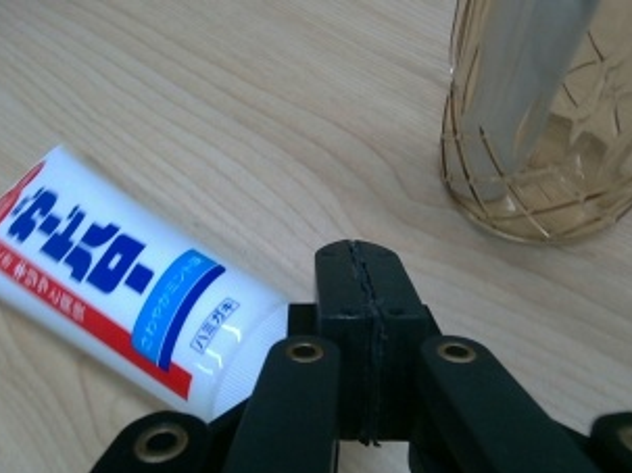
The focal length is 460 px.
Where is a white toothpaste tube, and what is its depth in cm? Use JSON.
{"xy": [67, 251], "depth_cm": 14.0}
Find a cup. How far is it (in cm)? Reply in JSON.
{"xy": [595, 84], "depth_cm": 11.0}
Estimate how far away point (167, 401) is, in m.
0.126
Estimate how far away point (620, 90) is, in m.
0.110
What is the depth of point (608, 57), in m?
0.103
